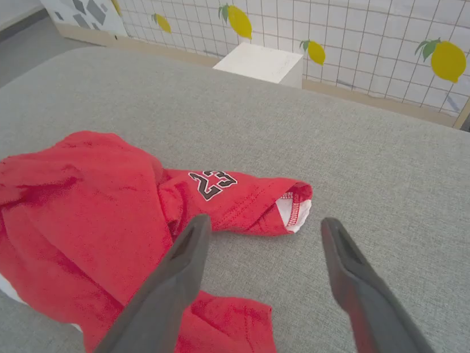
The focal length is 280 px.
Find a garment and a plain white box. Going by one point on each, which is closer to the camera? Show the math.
Garment: at (77, 210), depth ≈ 20.7 cm
Plain white box: at (271, 65), depth ≈ 81.9 cm
Depths: 20.7 < 81.9
Answer: garment
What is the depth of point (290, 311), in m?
0.20
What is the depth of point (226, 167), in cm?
28.3
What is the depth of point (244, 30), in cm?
88.4
